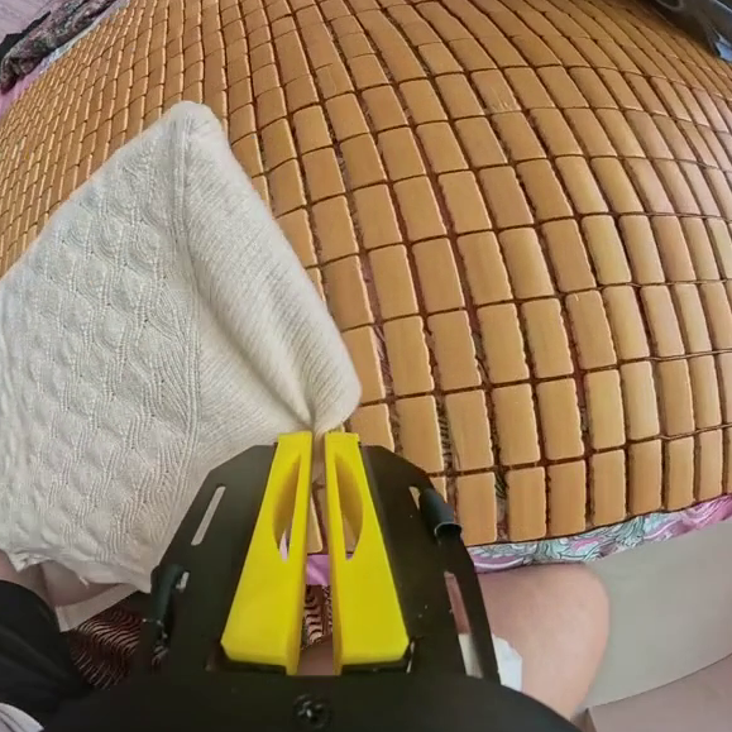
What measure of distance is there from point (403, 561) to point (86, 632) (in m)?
0.558

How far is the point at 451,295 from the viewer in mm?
191

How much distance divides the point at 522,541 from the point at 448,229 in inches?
6.95

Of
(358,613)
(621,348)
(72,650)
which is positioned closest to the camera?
(358,613)

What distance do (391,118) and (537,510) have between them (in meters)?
0.249

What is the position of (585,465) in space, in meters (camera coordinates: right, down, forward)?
(0.121, 0.048, 0.170)

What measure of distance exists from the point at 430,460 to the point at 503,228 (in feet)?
0.442

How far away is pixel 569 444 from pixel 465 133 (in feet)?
0.622

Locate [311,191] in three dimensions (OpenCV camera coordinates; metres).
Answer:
(-0.031, -0.111, 0.212)

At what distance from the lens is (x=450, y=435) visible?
0.184m

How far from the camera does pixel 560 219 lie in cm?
18.4

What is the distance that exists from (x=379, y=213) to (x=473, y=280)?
0.215 ft

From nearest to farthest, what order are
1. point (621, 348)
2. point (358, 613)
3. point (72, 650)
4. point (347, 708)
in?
point (347, 708)
point (358, 613)
point (621, 348)
point (72, 650)

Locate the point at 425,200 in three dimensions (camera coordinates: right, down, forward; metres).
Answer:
(0.036, -0.096, 0.198)

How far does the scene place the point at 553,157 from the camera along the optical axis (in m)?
0.188

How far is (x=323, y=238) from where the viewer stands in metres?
0.207

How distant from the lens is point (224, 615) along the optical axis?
52mm

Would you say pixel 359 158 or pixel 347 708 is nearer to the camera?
pixel 347 708

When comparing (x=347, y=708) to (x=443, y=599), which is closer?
(x=347, y=708)

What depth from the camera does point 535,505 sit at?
0.173 m

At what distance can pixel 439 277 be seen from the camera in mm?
193

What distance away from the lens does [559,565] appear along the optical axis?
192mm

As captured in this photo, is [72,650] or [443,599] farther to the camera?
[72,650]
